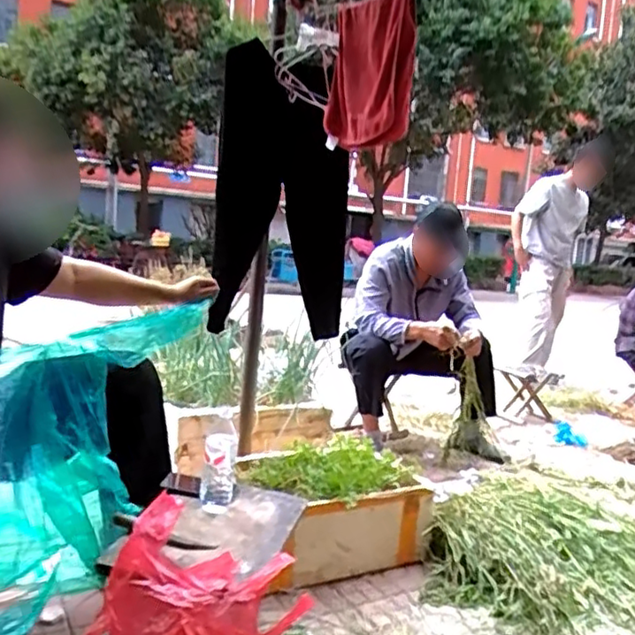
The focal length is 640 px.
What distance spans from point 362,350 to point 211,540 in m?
1.435

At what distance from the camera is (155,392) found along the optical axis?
5.354 feet

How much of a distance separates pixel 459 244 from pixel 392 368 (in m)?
0.610

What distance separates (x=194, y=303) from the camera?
1.746 metres

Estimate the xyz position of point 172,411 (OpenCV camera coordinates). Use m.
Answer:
(-0.488, 0.316, 2.154)

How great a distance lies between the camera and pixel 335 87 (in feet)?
5.407

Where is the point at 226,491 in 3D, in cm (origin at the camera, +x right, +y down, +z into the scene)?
(-20.4, 39.1, 144.7)

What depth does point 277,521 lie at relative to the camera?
4.472ft

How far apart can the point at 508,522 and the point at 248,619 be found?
1020 mm

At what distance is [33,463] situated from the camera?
1178 millimetres

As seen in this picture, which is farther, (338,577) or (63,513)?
(338,577)

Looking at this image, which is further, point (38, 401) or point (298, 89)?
point (298, 89)

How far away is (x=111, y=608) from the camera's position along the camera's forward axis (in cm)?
104.0

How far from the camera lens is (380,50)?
5.039ft

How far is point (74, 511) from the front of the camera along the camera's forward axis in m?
1.227

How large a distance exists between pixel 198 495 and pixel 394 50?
44.03 inches

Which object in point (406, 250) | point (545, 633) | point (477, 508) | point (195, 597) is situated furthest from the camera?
point (406, 250)

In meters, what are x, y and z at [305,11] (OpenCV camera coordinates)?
(-0.034, -0.865, 1.807)

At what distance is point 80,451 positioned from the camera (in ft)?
4.300

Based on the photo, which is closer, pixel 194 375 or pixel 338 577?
pixel 338 577

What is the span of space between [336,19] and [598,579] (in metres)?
1.631

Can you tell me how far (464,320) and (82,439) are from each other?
6.487ft

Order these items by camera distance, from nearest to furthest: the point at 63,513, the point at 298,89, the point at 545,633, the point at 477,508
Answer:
the point at 63,513
the point at 545,633
the point at 298,89
the point at 477,508
